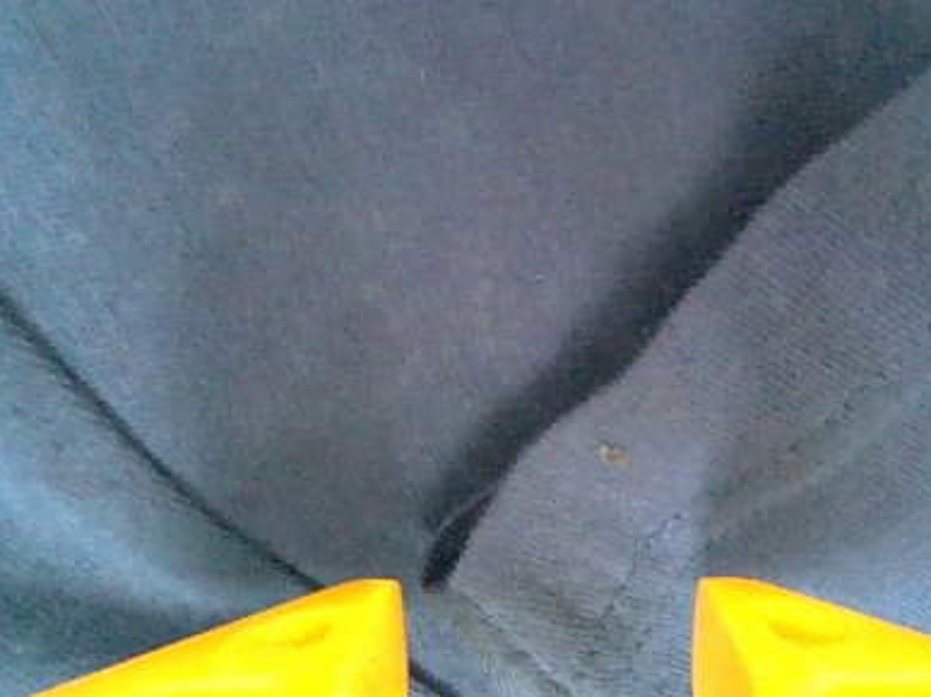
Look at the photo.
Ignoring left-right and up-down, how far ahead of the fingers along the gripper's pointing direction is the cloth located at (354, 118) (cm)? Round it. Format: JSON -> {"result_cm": 1}
